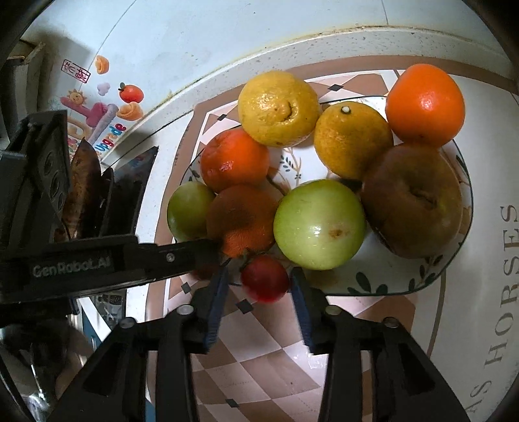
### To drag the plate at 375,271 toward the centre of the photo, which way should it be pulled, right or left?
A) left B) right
A

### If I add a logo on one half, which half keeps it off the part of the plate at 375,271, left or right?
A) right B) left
B

